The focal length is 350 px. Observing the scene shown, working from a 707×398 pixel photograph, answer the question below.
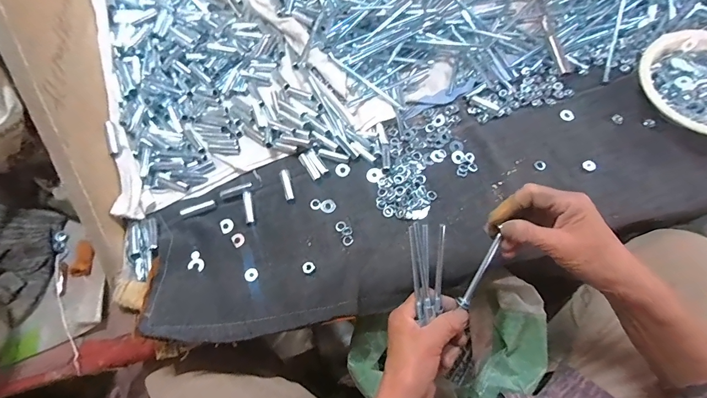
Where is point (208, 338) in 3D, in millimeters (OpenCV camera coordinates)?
(-160, 154, 385)

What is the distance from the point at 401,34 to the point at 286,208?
1.063 feet

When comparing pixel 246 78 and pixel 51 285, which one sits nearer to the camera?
pixel 51 285

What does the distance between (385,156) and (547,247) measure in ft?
0.763

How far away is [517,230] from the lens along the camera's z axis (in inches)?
13.62

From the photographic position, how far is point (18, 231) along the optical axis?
17.25 inches

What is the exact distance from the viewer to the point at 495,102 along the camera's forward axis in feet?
1.699

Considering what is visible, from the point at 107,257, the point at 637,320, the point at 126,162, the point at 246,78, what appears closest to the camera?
the point at 637,320

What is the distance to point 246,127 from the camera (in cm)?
50.3

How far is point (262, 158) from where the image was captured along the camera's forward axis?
48.6 centimetres

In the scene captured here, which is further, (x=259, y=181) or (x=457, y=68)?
(x=457, y=68)

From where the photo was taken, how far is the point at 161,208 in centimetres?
46.1

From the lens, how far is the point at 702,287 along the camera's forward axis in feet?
1.452

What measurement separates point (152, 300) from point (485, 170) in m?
0.447

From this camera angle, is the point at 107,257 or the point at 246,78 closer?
the point at 107,257

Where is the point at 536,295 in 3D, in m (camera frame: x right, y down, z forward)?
(0.244, 0.128, 0.465)

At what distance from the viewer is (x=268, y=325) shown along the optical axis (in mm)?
394

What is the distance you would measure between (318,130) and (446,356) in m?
0.323

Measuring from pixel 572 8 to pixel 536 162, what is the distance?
0.317m

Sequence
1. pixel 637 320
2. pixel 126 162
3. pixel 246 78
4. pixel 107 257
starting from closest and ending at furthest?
pixel 637 320
pixel 107 257
pixel 126 162
pixel 246 78

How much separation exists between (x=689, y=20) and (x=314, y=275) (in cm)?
71.0

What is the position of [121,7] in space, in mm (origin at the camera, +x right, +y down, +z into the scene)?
(-363, -299, 547)

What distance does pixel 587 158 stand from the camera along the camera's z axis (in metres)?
0.493
